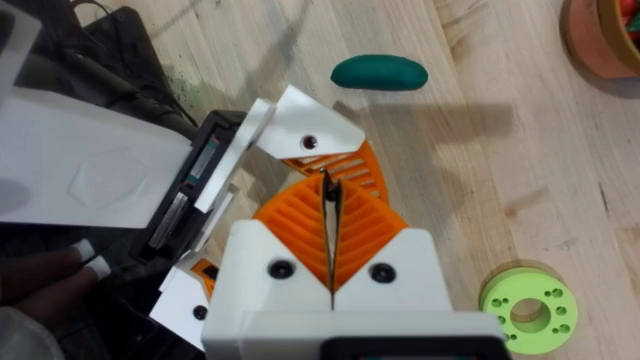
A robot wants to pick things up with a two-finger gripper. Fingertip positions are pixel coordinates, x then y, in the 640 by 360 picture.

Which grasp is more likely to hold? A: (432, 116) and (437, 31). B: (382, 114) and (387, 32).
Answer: B

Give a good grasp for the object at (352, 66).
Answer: [[375, 101], [381, 45]]

